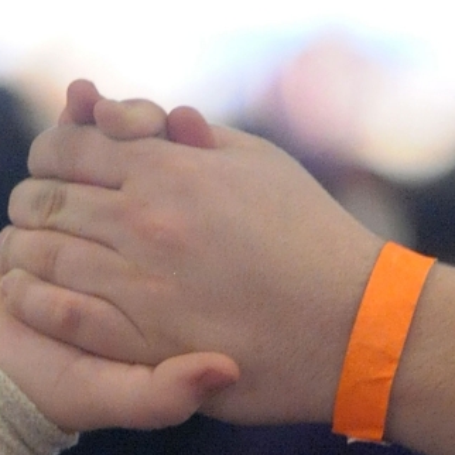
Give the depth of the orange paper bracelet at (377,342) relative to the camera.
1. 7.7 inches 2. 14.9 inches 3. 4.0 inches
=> 2
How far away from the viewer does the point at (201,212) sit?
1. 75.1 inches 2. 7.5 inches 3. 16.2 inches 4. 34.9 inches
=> 3
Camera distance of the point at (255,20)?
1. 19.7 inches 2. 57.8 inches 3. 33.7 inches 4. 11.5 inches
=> 1
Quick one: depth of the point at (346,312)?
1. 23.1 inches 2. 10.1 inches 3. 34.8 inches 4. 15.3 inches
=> 4
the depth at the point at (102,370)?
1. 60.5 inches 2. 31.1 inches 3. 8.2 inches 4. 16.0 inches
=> 4
